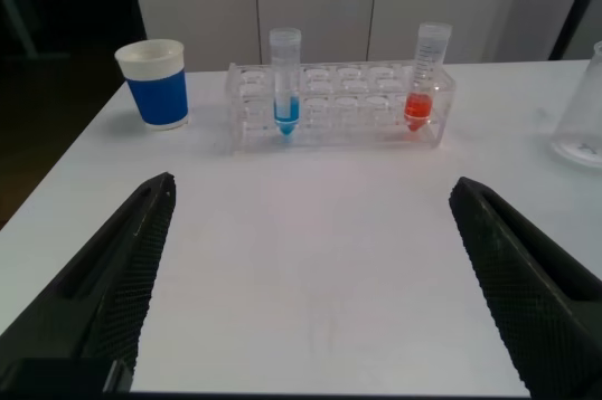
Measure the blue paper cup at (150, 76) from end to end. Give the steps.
Real size ≈ 10.8 cm
Endpoints: (148, 41), (155, 129)
Size in the image = sqrt((155 - 148)^2 + (129 - 41)^2) = 88 px
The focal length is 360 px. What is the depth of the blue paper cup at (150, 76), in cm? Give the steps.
Depth = focal length * real size / size in the image = 360 * 10.8 / 88 = 44.2 cm
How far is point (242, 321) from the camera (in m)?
0.253
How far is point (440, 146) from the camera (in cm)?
41.1
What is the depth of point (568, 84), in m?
0.519
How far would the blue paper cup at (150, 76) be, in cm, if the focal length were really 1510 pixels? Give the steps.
Depth = focal length * real size / size in the image = 1510 * 10.8 / 88 = 185.3 cm
